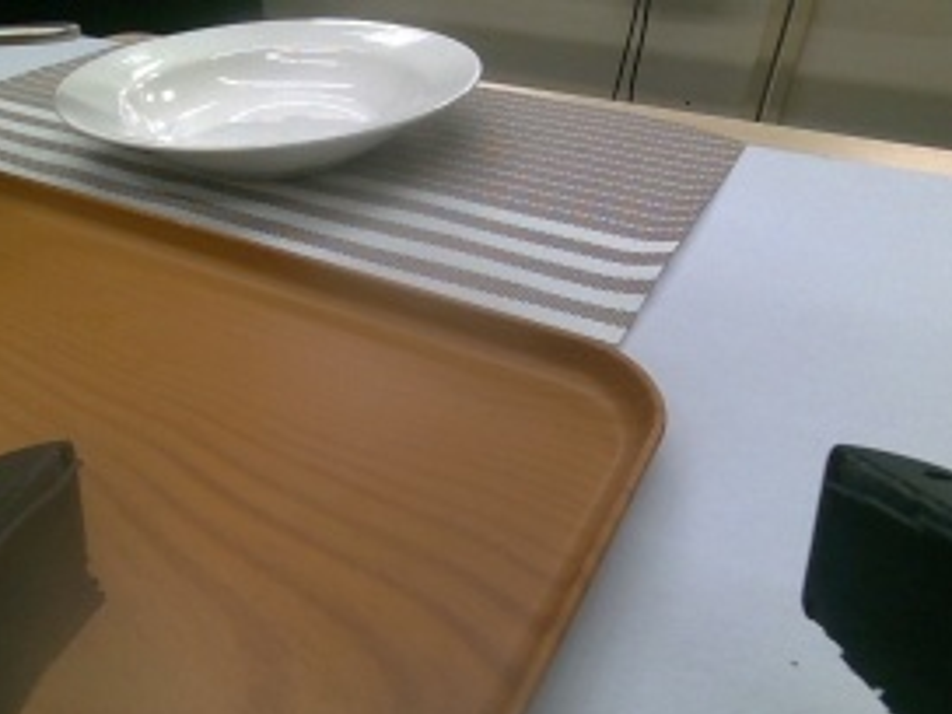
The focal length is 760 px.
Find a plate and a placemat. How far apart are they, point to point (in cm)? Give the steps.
Plate: pixel (267, 96), depth ≈ 43.1 cm
Placemat: pixel (519, 208), depth ≈ 32.7 cm
Offset in the image plane ≈ 15.4 cm
Depth offset = 43.1 − 32.7 = 10.4 cm
Total distance = √(offset in the image plane² + depth offset²) = √(15.4² + 10.4²) = 18.6 cm
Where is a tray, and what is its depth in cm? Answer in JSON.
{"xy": [365, 449], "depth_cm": 20.9}
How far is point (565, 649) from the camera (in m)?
0.165
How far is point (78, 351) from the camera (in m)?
0.250
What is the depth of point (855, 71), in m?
1.183
